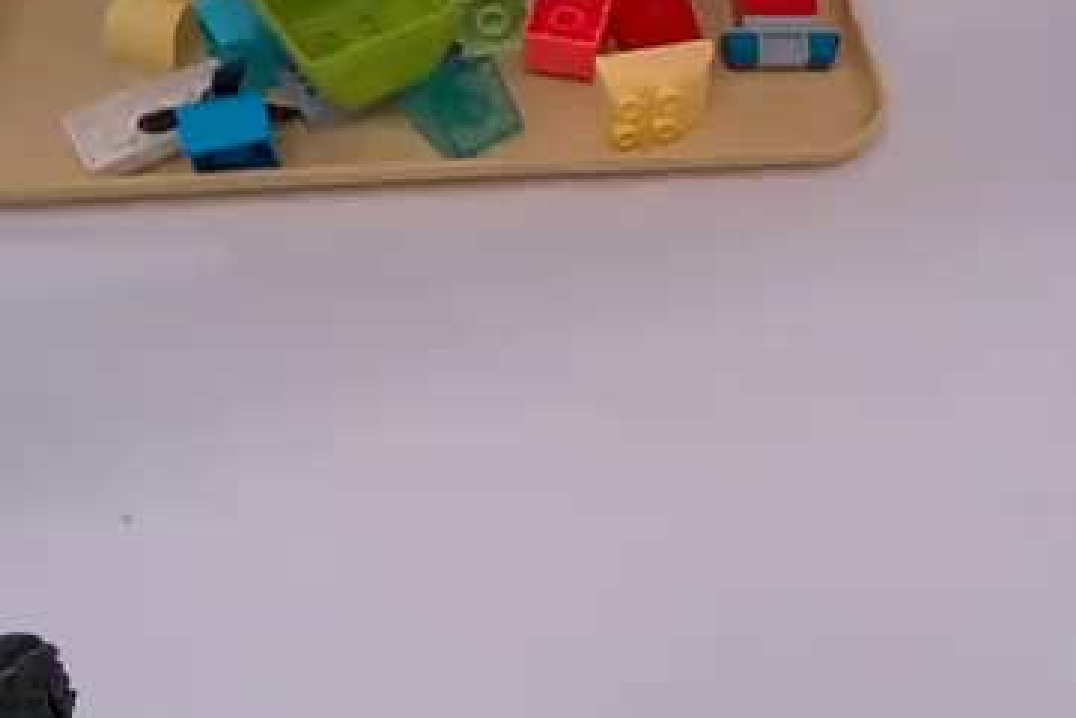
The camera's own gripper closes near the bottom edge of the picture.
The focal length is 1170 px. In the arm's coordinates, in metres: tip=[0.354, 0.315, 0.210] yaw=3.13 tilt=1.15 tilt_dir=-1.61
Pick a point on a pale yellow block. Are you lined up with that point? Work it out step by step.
Pale yellow block: at (657, 93)
Where the gripper would land if lowered vertically: below the image
Offset right in the image: about 0.021 m
Offset up in the image: about 0.308 m
Image right, in the arm's axes = (cos(yaw), sin(yaw)) = (cos(3.13), sin(3.13)) = (-1.000, 0.012)
Image up, in the arm's axes = (-sin(yaw), cos(yaw)) = (-0.012, -1.000)
Move = offset right * image right + offset up * image up = 0.021 * (-1.000, 0.012) + 0.308 * (-0.012, -1.000) = (-0.025, -0.308) m
Target = tip + move = (0.354, 0.315) + (-0.025, -0.308) = (0.329, 0.007) m
Distance to move = sqrt((-0.025)^2 + (-0.308)^2) = 0.309 m
Lined up (within 0.02 m)? 0.309 >= 0.02, so no
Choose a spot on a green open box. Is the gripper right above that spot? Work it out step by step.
Green open box: at (356, 19)
Where the gripper would land if lowered vertically: below the image
Offset right in the image: about -0.100 m
Offset up in the image: about 0.349 m
Image right, in the arm's axes = (cos(yaw), sin(yaw)) = (cos(3.13), sin(3.13)) = (-1.000, 0.012)
Image up, in the arm's axes = (-sin(yaw), cos(yaw)) = (-0.012, -1.000)
Move = offset right * image right + offset up * image up = -0.100 * (-1.000, 0.012) + 0.349 * (-0.012, -1.000) = (0.096, -0.350) m
Target = tip + move = (0.354, 0.315) + (0.096, -0.350) = (0.450, -0.035) m
Distance to move = sqrt(0.096^2 + (-0.350)^2) = 0.363 m
Lined up (within 0.02 m)? 0.363 >= 0.02, so no
